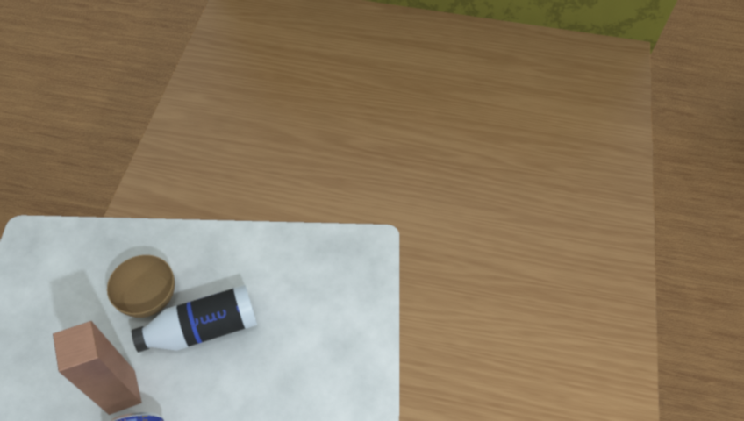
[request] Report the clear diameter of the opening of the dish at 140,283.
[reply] 8.2 centimeters.
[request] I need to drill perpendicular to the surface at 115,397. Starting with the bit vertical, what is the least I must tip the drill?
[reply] 90°.
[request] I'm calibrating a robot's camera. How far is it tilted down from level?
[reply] 58°.
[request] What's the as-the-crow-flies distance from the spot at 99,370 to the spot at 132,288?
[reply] 20.0 centimeters.
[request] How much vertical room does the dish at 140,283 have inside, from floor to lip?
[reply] 3.1 centimeters.
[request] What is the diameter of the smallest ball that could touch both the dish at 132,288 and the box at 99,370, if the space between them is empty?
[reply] 6.0 centimeters.
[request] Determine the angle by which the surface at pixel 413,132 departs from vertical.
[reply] 90°.
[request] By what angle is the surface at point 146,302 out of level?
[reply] 0°.
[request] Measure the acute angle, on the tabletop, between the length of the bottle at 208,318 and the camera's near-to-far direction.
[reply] 69°.
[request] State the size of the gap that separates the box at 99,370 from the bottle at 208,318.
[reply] 1.7 centimeters.
